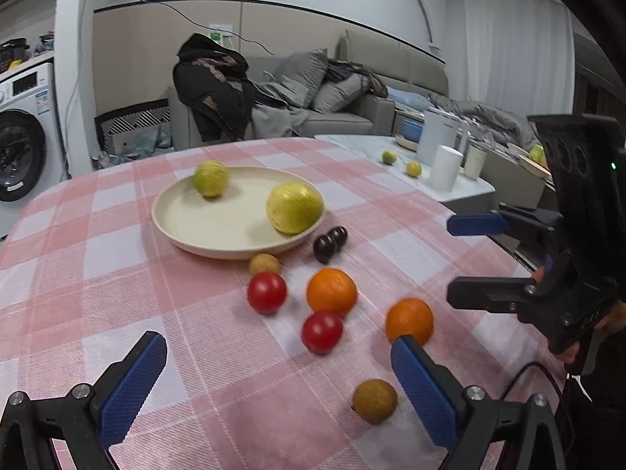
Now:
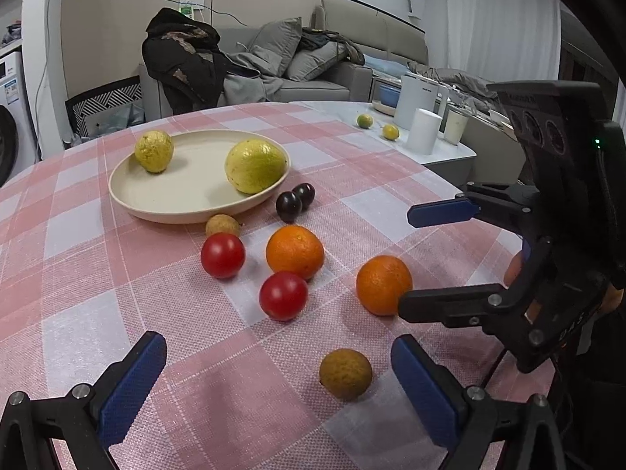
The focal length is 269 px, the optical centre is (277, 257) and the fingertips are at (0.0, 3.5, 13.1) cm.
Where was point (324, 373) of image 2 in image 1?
[355, 399]
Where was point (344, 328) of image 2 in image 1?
[374, 361]
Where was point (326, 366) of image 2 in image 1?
[358, 394]
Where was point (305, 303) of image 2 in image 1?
[340, 338]
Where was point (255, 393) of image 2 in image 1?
[293, 416]
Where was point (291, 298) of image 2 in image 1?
[329, 334]
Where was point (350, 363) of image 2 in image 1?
[379, 391]
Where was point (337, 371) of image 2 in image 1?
[367, 398]
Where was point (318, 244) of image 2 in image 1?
[352, 285]
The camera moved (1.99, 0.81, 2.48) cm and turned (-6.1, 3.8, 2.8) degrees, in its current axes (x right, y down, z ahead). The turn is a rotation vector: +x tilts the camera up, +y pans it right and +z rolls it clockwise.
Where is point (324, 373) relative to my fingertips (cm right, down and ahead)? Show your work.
In image 1: (355, 399)
Lens distortion: too large to triangulate
Depth by eye ≈ 14.8 cm
Right of the camera ≈ 2.8 cm
Down from the camera ≈ 6.8 cm
Offset = (right, down, depth) − fingertips = (2.8, 6.8, 14.8) − (0.0, 3.5, 13.1) = (2.8, 3.3, 1.7) cm
Would closing now pinch that exact spot? no
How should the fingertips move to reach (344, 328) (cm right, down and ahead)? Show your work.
In image 1: (374, 361)
Lens distortion: too large to triangulate
Depth by eye ≈ 19.4 cm
Right of the camera ≈ 5.1 cm
Down from the camera ≈ 5.4 cm
Offset = (right, down, depth) − fingertips = (5.1, 5.4, 19.4) − (0.0, 3.5, 13.1) = (5.1, 1.9, 6.3) cm
Would closing now pinch that exact spot? no
